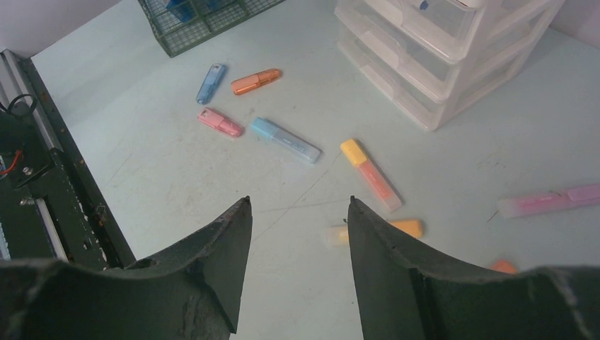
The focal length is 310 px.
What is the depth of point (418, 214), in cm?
38.4
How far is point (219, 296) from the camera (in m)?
0.09
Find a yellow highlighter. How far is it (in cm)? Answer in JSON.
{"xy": [336, 236], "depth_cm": 38.2}
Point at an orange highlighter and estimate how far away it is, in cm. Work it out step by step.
Location: (353, 151)
Edges: (345, 141), (396, 208)
Apparent size = √((396 − 345)² + (208 − 141)²) = 84 px
Physical size ≈ 11.4 cm
Depth = focal length × physical size ÷ apparent size = 310 × 11.4 ÷ 84 = 42.1 cm
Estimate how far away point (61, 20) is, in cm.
72.4
